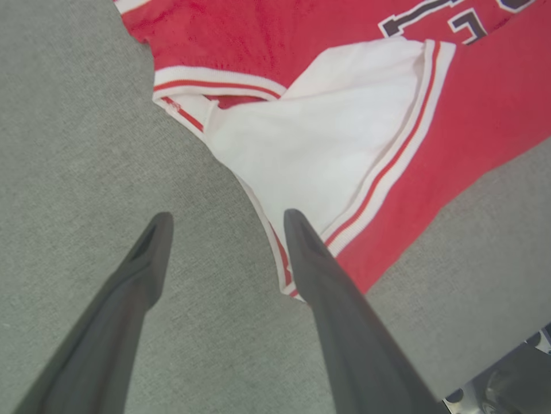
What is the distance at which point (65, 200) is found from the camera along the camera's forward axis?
0.175 meters

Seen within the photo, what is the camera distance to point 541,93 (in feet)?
0.626

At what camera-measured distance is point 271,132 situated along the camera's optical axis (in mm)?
177

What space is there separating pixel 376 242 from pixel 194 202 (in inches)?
4.71

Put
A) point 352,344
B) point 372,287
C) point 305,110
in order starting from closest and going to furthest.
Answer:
point 352,344, point 305,110, point 372,287

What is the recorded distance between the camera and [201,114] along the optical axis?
0.179 m

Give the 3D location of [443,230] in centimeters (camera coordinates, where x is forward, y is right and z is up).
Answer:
(20.3, 11.4, -1.6)

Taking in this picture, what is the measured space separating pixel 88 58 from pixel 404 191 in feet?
0.753

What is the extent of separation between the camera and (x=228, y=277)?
186mm

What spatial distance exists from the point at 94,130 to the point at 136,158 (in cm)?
3.5

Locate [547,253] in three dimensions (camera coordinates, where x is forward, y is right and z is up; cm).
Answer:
(21.9, 19.8, -3.4)

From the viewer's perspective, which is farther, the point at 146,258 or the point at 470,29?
the point at 470,29

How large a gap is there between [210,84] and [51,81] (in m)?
0.115

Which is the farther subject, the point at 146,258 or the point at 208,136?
the point at 208,136

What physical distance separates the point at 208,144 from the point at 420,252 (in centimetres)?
16.0

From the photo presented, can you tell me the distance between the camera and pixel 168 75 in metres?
0.173

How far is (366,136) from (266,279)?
0.367 feet

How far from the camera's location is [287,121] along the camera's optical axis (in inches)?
6.94

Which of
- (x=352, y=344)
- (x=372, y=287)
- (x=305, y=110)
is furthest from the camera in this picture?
(x=372, y=287)

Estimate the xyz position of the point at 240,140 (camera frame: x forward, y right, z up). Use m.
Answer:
(0.176, -0.022, 0.042)

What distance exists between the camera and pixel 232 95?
0.178 metres

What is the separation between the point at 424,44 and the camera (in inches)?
7.35
